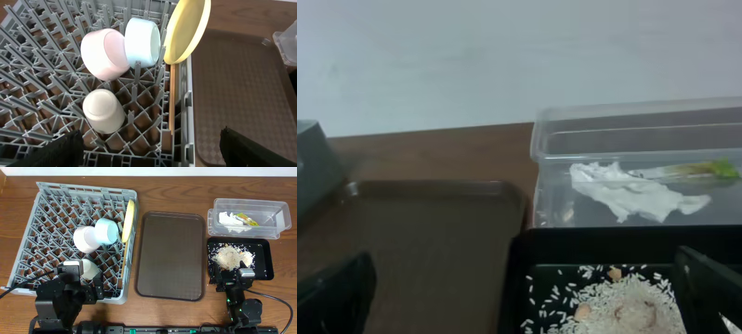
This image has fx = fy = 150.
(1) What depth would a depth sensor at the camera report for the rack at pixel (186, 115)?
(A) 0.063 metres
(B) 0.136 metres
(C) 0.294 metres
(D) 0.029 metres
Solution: (C)
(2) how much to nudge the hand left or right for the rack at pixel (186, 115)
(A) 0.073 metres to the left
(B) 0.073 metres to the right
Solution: (B)
